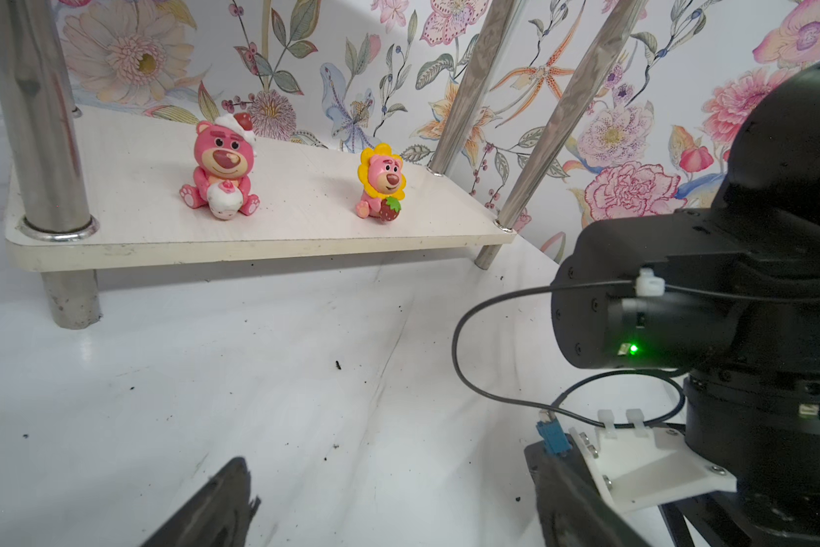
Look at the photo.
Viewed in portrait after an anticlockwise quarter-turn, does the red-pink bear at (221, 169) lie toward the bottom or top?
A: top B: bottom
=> B
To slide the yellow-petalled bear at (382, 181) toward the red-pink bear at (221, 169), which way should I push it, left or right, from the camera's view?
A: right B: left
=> B
